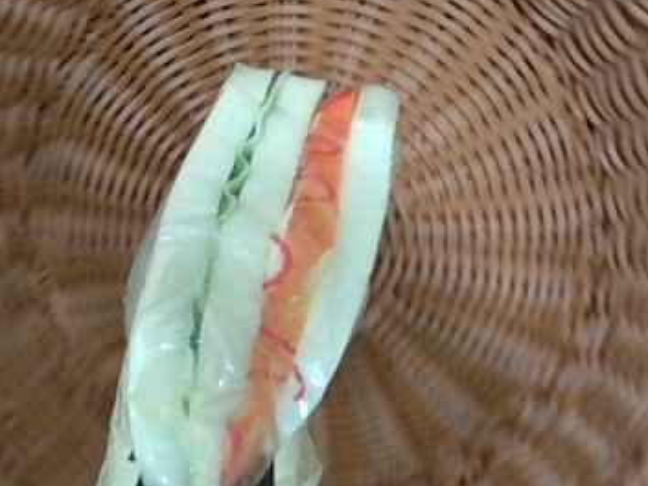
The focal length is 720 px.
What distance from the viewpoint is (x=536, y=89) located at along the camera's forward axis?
25.4 cm

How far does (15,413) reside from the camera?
0.880 feet

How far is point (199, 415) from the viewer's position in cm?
13.1

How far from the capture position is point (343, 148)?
0.164m

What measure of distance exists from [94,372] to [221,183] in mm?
166

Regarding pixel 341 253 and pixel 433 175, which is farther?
pixel 433 175

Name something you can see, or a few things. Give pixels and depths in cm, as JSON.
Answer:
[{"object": "sandwich", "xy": [264, 295], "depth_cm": 14.5}]

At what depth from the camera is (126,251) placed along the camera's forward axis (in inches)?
10.79

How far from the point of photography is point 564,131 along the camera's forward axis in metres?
0.257

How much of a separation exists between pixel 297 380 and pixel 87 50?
0.177 meters

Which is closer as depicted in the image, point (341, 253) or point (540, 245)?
point (341, 253)

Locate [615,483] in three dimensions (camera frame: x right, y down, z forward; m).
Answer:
(0.096, 0.080, 0.243)

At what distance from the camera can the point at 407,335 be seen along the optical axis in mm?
275

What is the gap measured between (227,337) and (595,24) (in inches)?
6.50

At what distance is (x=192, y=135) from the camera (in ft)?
0.868

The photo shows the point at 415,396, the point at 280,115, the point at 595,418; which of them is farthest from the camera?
the point at 415,396

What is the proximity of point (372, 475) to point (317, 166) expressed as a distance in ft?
0.558

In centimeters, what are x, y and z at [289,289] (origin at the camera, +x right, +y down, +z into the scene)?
(-0.7, 1.0, 14.7)
